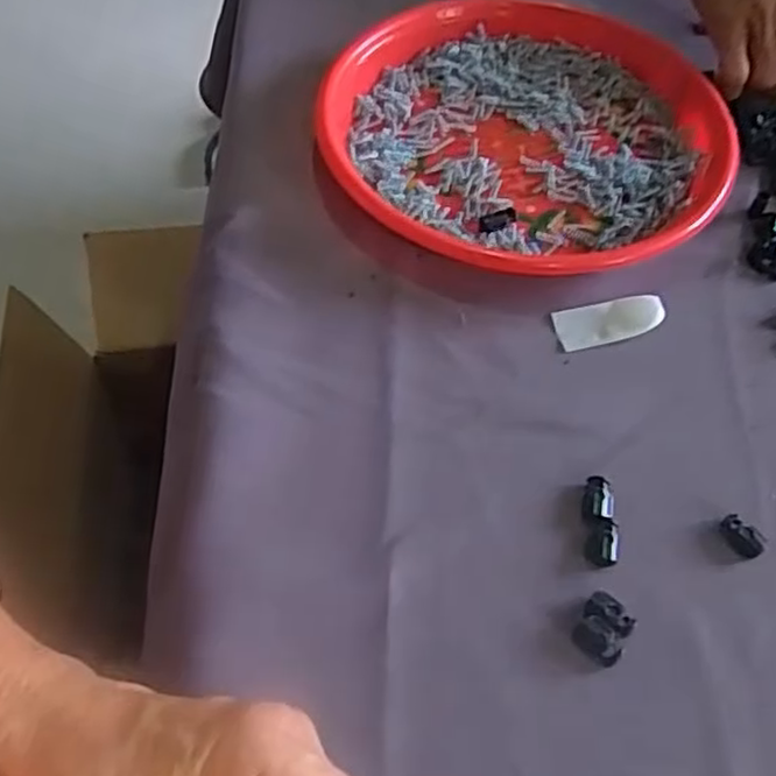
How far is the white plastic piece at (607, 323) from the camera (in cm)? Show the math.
Endpoints: (554, 334), (665, 311)
True size ~ 5.9 cm
Size in pixels = sqrt((665 - 554)**2 + (334 - 311)**2) = 113 px
Focal length ~ 810 px
Distance = focal length * true size / size in pixels = 810 * 5.9 / 113 = 42.3 cm
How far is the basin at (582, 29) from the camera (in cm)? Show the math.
Endpoints: (315, 136), (738, 136)
True size ~ 25.1 cm
Size in pixels = 738 - 315 = 423 px
Distance = focal length * true size / size in pixels = 810 * 25.1 / 423 = 48.1 cm
